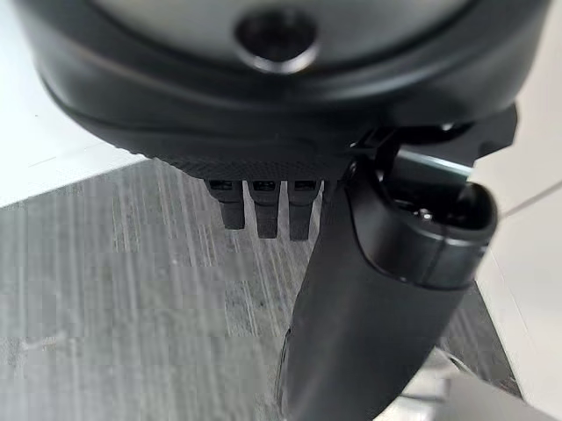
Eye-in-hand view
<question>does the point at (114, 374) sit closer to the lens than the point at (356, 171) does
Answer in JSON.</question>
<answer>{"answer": false}</answer>
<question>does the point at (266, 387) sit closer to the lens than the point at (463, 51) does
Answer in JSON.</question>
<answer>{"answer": false}</answer>
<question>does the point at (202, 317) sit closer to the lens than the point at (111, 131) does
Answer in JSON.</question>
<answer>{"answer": false}</answer>
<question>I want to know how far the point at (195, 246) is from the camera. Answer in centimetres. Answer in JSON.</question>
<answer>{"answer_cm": 62.5}</answer>
